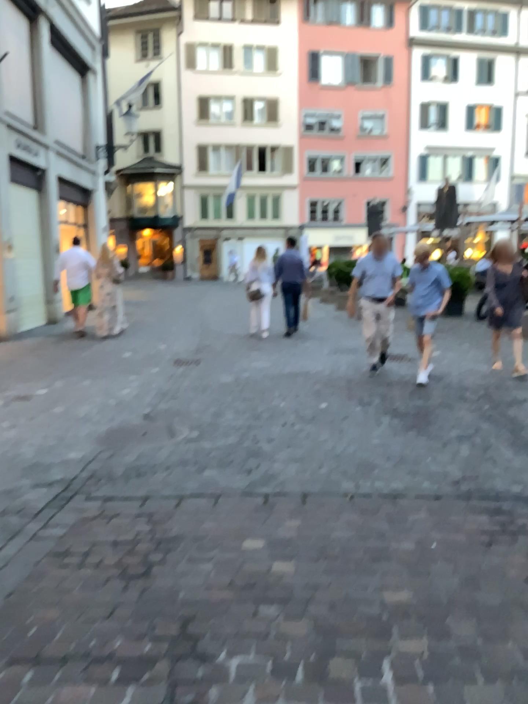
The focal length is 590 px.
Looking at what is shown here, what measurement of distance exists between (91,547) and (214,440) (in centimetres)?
162

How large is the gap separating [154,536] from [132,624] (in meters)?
0.69

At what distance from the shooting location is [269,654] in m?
1.92

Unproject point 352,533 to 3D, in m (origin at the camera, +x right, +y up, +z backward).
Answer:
(0.41, -0.88, -2.74)

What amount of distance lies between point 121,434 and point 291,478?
5.30 feet

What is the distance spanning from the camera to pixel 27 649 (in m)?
2.03

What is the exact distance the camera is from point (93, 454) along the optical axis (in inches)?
161

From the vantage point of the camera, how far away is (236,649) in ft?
6.40

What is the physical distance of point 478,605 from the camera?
2.17 meters

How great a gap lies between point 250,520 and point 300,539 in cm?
32

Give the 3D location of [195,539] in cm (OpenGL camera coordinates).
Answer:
(-31, -91, -274)

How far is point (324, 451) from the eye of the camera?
3930mm

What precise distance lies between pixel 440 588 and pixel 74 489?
7.05 ft

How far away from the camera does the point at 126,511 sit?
10.2ft

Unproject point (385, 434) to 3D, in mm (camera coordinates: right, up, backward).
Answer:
(878, -649, -4238)

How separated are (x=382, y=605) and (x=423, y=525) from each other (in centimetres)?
74

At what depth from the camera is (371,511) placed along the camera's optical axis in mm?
2986

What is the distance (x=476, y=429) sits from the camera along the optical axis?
4324 millimetres
